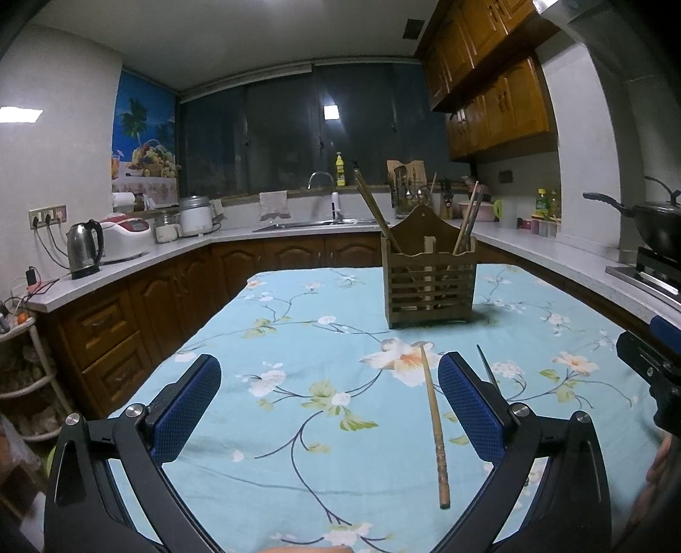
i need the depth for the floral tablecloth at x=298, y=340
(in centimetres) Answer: Seen from the camera, the floral tablecloth at x=298, y=340 lies at a depth of 37.5 centimeters.
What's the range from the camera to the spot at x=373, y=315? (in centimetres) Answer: From the viewpoint of this photo, the spot at x=373, y=315 is 44.1 centimeters away.
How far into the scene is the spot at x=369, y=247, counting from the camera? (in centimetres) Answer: Seen from the camera, the spot at x=369, y=247 lies at a depth of 141.9 centimeters.
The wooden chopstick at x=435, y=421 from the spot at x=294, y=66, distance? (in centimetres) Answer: The distance from the wooden chopstick at x=435, y=421 to the spot at x=294, y=66 is 250.8 centimeters.
